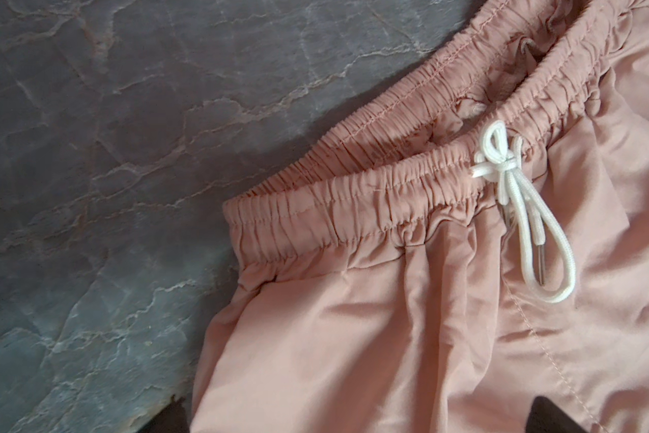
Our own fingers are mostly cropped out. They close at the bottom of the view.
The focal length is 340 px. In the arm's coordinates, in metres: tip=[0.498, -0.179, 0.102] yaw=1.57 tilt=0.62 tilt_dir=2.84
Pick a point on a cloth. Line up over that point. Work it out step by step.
Cloth: at (384, 351)
Spot straight below the gripper: (322, 354)
Offset right in the picture: about 0.030 m
Offset up in the picture: about 0.001 m
Picture right, in the arm's axes = (cos(yaw), sin(yaw)) = (cos(1.57), sin(1.57)) = (0.001, 1.000)
Picture up, in the arm's axes = (-sin(yaw), cos(yaw)) = (-1.000, 0.001)
Move = offset right * picture right + offset up * picture up = 0.030 * (0.001, 1.000) + 0.001 * (-1.000, 0.001) = (-0.001, 0.030) m
Target = tip + move = (0.498, -0.179) + (-0.001, 0.030) = (0.497, -0.149) m
Distance to move = sqrt((-0.001)^2 + 0.030^2) = 0.030 m
Lined up before moving (within 0.02 m)? 0.030 >= 0.02, so no
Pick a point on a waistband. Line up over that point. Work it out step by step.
Waistband: at (373, 177)
Spot straight below the gripper: (322, 354)
Offset right in the picture: about 0.023 m
Offset up in the picture: about 0.081 m
Picture right, in the arm's axes = (cos(yaw), sin(yaw)) = (cos(1.57), sin(1.57)) = (0.001, 1.000)
Picture up, in the arm's axes = (-sin(yaw), cos(yaw)) = (-1.000, 0.001)
Move = offset right * picture right + offset up * picture up = 0.023 * (0.001, 1.000) + 0.081 * (-1.000, 0.001) = (-0.081, 0.023) m
Target = tip + move = (0.498, -0.179) + (-0.081, 0.023) = (0.417, -0.156) m
Distance to move = sqrt((-0.081)^2 + 0.023^2) = 0.084 m
Lined up before moving (within 0.02 m)? 0.084 >= 0.02, so no
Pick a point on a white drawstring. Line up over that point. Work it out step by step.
White drawstring: at (496, 162)
Spot straight below the gripper: (322, 354)
Offset right in the picture: about 0.083 m
Offset up in the picture: about 0.088 m
Picture right, in the arm's axes = (cos(yaw), sin(yaw)) = (cos(1.57), sin(1.57)) = (0.001, 1.000)
Picture up, in the arm's axes = (-sin(yaw), cos(yaw)) = (-1.000, 0.001)
Move = offset right * picture right + offset up * picture up = 0.083 * (0.001, 1.000) + 0.088 * (-1.000, 0.001) = (-0.088, 0.083) m
Target = tip + move = (0.498, -0.179) + (-0.088, 0.083) = (0.410, -0.096) m
Distance to move = sqrt((-0.088)^2 + 0.083^2) = 0.121 m
Lined up before moving (within 0.02 m)? 0.121 >= 0.02, so no
